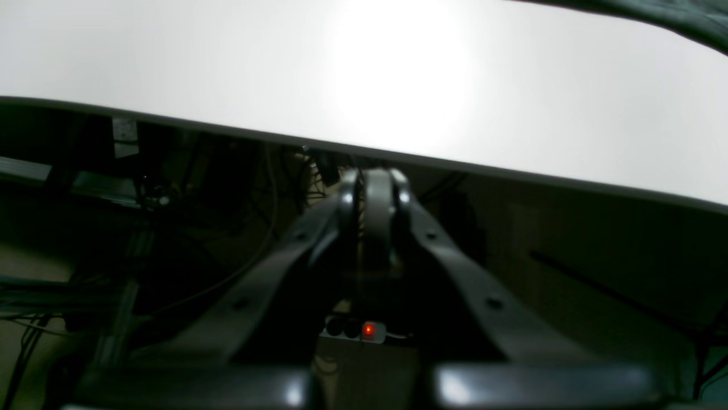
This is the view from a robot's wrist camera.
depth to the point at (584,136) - 13.1 centimetres
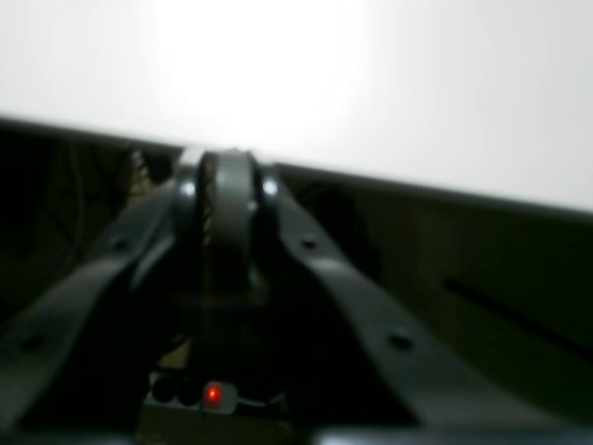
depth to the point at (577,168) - 15.4 centimetres
